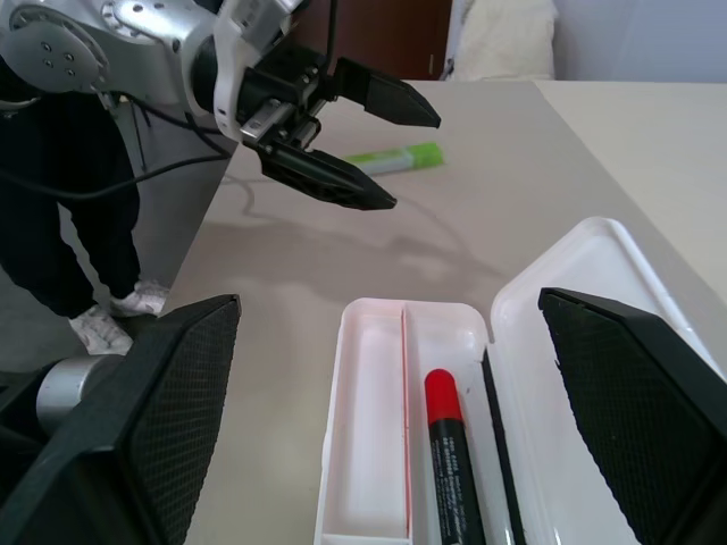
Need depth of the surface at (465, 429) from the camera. 0.227 meters.
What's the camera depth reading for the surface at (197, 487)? 0.074 meters.
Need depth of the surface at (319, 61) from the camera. 0.260 meters.
